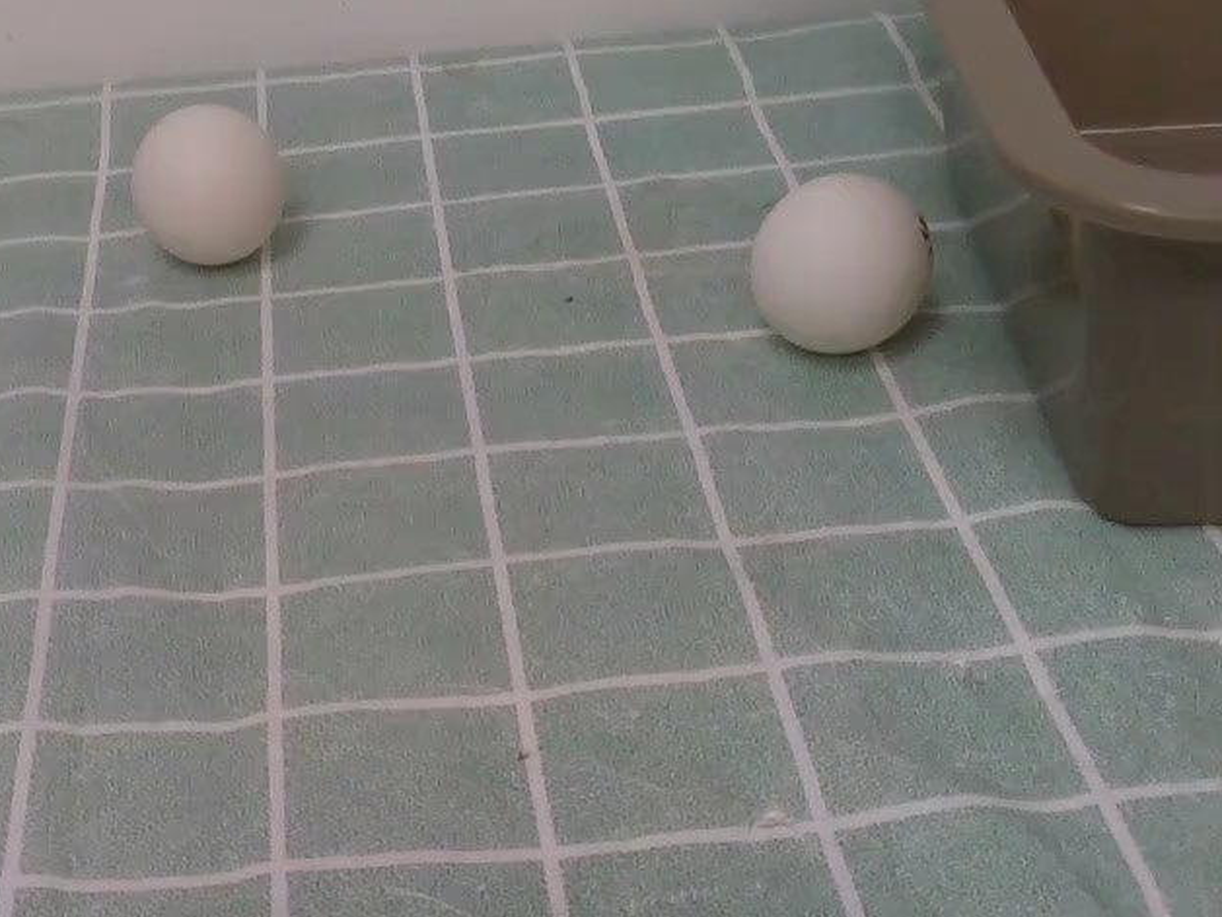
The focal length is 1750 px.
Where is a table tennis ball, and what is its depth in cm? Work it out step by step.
Location: (841, 254)
Opposite edges: (752, 263), (931, 263)
Apparent size = 931 − 752 = 179 px
Physical size ≈ 4.0 cm
Distance = focal length × physical size ÷ apparent size = 1750 × 4.0 ÷ 179 = 39.1 cm
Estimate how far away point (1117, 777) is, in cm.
31.3
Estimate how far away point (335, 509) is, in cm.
38.7
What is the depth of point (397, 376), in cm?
42.5
